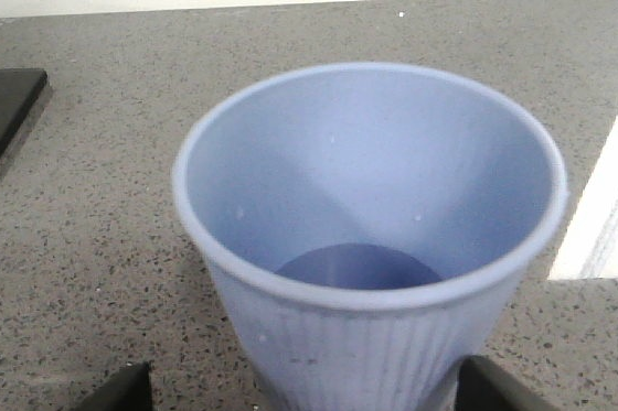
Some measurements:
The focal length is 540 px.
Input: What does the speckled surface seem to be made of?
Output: Stone or a stone-like material
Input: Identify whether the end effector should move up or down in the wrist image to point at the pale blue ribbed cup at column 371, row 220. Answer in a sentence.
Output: In the camera picture, the vertical way to aim at the pale blue ribbed cup at column 371, row 220 is up.
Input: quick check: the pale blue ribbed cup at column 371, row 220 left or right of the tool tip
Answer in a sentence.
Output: To center on the pale blue ribbed cup at column 371, row 220, the arm must translate right.
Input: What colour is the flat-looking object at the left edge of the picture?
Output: Black
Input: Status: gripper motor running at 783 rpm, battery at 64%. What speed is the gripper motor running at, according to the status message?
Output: The gripper motor is running at 783 rpm.
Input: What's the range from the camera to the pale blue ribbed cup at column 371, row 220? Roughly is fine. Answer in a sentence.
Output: Along the camera's viewing axis, the pale blue ribbed cup at column 371, row 220 is 17 centimetres out.
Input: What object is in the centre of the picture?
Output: A cup
